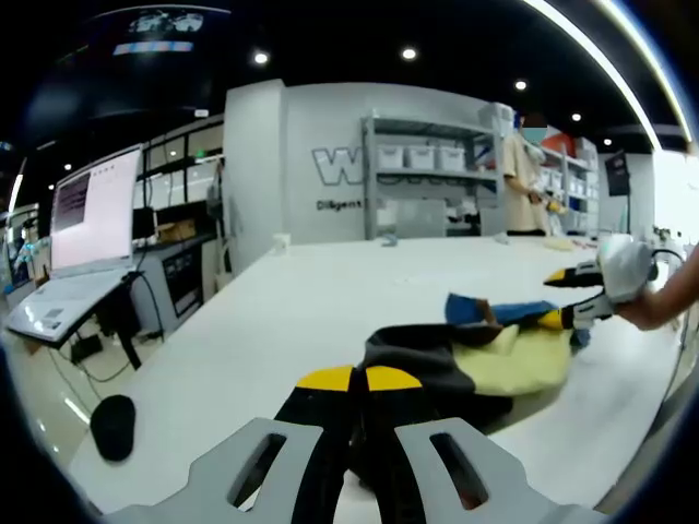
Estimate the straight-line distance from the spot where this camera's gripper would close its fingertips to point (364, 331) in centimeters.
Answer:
24.5

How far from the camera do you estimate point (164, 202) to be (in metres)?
2.818

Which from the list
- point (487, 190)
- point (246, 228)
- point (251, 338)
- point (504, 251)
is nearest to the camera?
point (251, 338)

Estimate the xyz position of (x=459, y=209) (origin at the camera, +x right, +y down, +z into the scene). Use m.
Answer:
(1.215, -0.614, 2.458)

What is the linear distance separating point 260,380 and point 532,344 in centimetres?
35.3

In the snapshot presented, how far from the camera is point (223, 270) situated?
244.9 cm

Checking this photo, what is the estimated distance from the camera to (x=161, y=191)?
2.768 m

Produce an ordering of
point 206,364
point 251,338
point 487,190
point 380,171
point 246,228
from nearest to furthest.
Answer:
1. point 206,364
2. point 251,338
3. point 380,171
4. point 246,228
5. point 487,190

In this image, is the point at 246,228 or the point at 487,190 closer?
the point at 246,228

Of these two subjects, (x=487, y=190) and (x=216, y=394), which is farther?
(x=487, y=190)

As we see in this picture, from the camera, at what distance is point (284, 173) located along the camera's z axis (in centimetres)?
250.7

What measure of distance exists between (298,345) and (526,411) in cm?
31.6

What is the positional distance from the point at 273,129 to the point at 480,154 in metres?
2.710

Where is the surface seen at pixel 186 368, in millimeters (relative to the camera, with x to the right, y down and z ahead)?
(-244, 154, 246)

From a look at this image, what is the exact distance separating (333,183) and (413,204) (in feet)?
3.594

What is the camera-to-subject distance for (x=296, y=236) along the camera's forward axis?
2772mm

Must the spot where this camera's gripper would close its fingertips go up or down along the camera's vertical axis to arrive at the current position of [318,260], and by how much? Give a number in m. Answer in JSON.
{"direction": "up", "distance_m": 0.056}

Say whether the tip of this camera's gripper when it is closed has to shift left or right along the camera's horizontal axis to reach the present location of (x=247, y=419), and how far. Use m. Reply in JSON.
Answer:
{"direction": "left", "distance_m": 0.109}

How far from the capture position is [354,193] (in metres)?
2.725

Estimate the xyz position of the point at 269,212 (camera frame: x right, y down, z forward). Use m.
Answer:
(-0.946, -0.552, 2.426)

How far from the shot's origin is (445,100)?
2.504 meters

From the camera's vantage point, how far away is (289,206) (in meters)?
2.681

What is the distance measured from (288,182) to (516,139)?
240.8 cm

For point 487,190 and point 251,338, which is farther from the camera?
point 487,190

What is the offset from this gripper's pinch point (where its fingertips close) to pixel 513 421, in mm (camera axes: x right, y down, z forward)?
(161, 108, 23)

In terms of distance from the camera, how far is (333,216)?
9.071 feet

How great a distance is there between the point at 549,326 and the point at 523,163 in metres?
1.491
